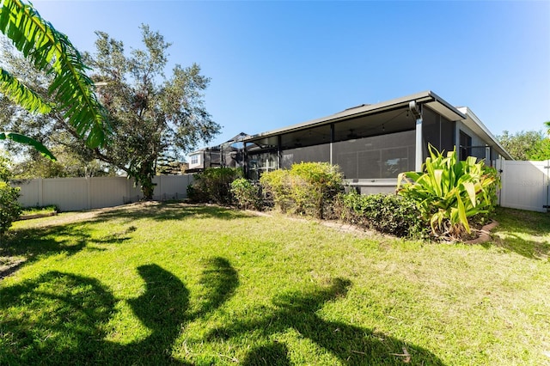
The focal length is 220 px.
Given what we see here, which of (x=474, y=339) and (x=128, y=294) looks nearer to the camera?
(x=474, y=339)

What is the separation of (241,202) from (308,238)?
5092 mm

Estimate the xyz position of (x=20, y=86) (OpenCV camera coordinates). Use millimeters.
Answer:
(-3585, -1360, 3074)

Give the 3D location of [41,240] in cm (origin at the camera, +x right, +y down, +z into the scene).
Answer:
(-575, 141, 539)

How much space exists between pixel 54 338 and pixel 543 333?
471 centimetres

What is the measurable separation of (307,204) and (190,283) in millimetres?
4649

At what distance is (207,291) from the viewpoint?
9.53ft

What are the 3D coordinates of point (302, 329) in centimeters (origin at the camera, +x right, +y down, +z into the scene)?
(28, 147, 219)

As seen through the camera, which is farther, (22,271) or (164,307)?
(22,271)

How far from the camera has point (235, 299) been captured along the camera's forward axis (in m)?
2.71

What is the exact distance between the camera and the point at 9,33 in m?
1.93

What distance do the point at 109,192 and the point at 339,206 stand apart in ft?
43.4

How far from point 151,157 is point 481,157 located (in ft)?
53.0

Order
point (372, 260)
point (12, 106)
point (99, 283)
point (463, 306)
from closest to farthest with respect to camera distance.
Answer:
point (463, 306)
point (99, 283)
point (372, 260)
point (12, 106)

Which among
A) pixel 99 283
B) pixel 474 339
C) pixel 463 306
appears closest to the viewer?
pixel 474 339

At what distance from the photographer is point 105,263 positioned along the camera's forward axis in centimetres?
387

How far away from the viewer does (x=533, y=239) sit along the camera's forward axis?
4.78 m

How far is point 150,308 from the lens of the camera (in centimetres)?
257

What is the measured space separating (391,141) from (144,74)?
1158cm

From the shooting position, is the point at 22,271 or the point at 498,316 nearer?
the point at 498,316

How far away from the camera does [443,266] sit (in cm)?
350

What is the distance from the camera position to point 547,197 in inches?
322

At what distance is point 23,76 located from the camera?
887 cm
